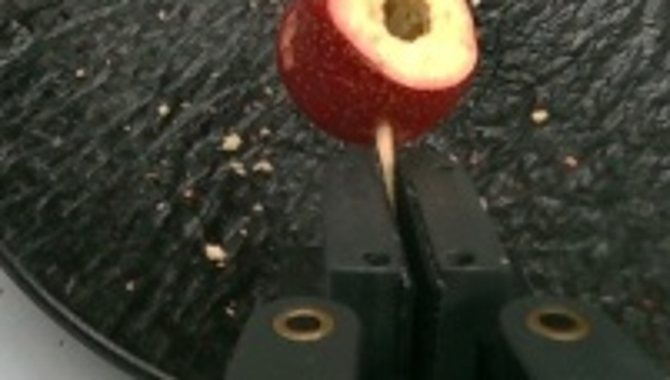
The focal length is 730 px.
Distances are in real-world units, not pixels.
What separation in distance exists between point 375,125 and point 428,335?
1.42 inches

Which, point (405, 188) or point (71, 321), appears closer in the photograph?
point (405, 188)

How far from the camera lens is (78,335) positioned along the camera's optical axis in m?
0.125

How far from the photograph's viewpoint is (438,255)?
0.078 metres

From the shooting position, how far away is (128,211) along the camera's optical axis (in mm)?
148

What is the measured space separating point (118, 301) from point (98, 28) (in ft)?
0.254

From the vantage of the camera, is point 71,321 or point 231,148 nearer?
point 71,321

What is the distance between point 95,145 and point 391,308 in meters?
0.099

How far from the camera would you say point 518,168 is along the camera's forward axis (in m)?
0.186

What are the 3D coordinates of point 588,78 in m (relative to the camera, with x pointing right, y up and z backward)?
(0.072, 0.032, -0.207)

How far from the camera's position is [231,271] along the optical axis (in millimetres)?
147

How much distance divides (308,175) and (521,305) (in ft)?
0.331

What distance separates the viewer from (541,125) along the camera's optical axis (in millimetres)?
195

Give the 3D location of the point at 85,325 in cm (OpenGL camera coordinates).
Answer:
(-4.3, -2.3, -12.5)

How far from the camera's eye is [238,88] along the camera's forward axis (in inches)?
7.12

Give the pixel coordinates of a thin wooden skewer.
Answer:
(385, 158)

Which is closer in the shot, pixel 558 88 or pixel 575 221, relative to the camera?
pixel 575 221

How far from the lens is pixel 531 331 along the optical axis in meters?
0.070
